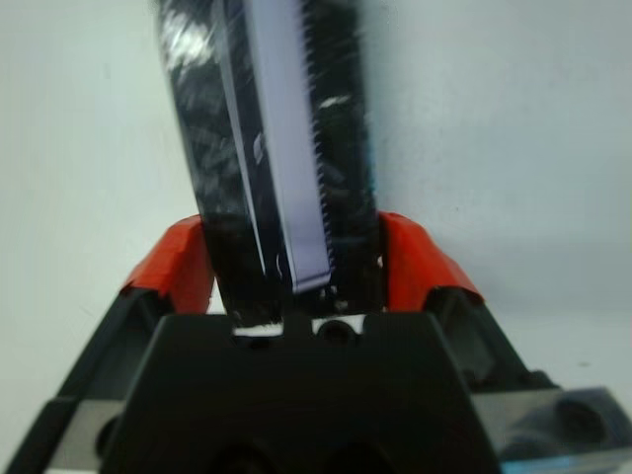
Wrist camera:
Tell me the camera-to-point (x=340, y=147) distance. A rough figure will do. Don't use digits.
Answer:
ten centimetres
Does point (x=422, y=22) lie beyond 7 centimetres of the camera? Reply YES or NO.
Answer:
YES
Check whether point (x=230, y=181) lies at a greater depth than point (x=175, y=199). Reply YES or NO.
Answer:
NO
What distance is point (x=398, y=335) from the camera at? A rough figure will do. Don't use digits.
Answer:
six centimetres
